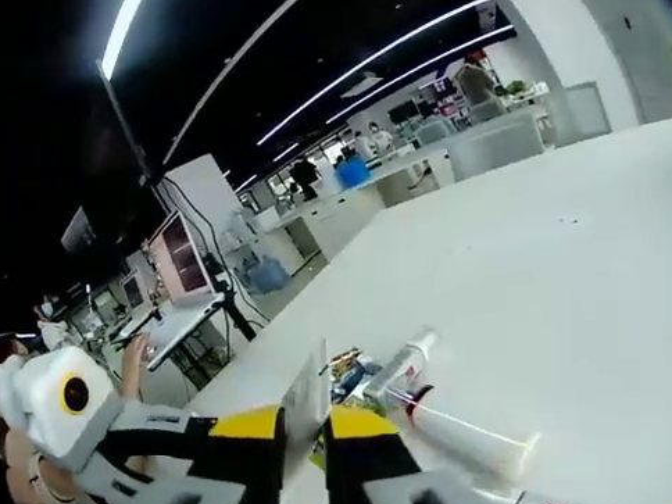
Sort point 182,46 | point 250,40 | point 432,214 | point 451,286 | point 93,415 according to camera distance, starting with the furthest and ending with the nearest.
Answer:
point 250,40, point 182,46, point 432,214, point 451,286, point 93,415

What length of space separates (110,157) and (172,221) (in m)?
0.236

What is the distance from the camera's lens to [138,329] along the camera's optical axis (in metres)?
1.216

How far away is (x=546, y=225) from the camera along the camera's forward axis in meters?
0.426

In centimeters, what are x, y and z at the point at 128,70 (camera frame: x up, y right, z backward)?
(173.5, -179.5, -176.5)

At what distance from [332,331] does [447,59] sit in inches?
230.99

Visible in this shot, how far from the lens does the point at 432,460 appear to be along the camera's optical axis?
0.198 metres

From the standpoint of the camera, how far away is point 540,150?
0.844 metres

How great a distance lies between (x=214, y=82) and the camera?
109.45 inches

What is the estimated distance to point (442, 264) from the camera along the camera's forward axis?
0.527 meters

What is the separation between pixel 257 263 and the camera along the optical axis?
12.935 ft

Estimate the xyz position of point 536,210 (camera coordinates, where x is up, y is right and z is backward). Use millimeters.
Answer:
(93, 414, -494)

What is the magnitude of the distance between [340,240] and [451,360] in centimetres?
282.3

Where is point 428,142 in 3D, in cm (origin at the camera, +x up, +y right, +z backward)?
(143.4, 122.0, -349.7)

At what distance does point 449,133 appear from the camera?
3328 mm

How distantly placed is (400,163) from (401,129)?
267.8 centimetres

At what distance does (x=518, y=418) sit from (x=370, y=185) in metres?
2.835

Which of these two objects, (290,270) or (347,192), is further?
(290,270)

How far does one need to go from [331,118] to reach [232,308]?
5796 millimetres

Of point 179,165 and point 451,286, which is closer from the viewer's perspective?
point 451,286

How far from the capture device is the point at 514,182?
2.263ft

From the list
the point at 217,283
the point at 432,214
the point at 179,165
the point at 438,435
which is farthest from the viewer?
the point at 179,165

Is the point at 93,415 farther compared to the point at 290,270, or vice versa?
the point at 290,270
